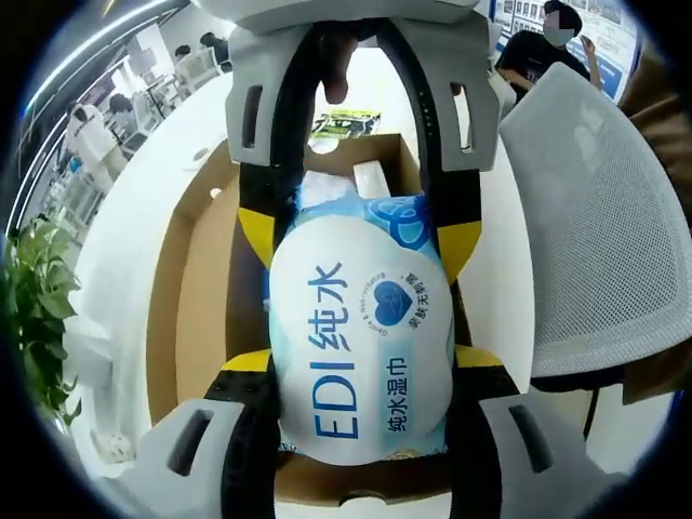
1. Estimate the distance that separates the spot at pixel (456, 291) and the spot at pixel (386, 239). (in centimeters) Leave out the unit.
6.6
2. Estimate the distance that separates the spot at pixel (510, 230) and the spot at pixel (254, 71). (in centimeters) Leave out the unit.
29.8
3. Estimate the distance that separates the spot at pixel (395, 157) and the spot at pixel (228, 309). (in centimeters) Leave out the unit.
20.2
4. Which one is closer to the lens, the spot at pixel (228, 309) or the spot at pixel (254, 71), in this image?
spot at pixel (254, 71)
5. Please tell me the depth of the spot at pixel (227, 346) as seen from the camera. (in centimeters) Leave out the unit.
12.7
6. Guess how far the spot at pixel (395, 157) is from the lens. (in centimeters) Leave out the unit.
21.7
